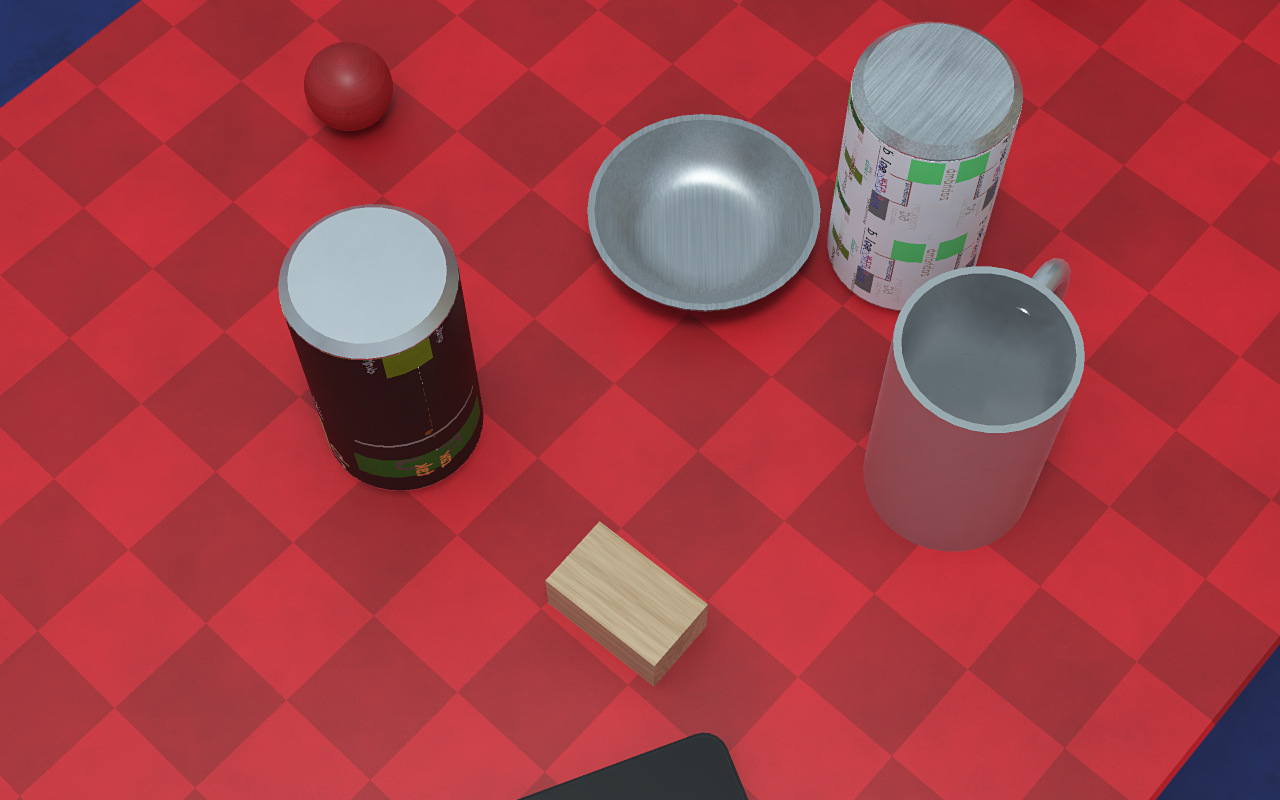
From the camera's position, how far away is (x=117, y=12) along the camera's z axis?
1780 mm

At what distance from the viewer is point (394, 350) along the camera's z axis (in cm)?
67.1

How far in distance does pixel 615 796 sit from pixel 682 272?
0.23 metres

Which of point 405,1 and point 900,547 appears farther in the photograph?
point 405,1

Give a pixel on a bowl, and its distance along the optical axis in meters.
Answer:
(703,212), 0.834 meters

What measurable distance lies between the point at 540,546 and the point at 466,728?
81mm

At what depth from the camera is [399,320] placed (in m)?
0.67

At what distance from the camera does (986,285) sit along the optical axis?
0.70 metres

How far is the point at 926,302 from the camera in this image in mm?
702

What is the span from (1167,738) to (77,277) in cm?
49.8

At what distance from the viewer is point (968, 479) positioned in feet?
2.30

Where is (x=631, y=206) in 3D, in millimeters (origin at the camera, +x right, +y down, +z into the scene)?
(-4, -86, 831)

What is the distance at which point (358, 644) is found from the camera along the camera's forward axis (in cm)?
74.6

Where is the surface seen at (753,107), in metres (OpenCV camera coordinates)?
(0.052, -0.135, 0.865)

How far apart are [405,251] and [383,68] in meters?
0.18

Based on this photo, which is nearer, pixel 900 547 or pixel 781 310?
pixel 900 547

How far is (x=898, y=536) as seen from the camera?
766 millimetres

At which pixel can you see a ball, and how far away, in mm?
(348, 86), 828 mm
